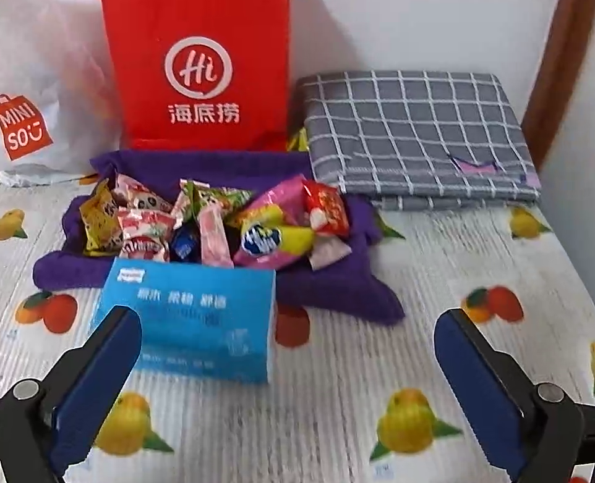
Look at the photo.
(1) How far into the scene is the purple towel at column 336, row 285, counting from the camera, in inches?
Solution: Roughly 14.0 inches.
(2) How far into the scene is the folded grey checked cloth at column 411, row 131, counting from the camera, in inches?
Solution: Roughly 20.1 inches.
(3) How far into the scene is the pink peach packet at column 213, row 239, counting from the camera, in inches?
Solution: Roughly 14.3 inches.
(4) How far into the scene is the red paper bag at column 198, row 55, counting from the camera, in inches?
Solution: Roughly 15.8 inches.
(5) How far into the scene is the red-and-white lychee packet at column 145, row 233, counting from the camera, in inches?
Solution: Roughly 14.5 inches.
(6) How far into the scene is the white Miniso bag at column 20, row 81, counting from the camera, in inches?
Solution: Roughly 13.7 inches.
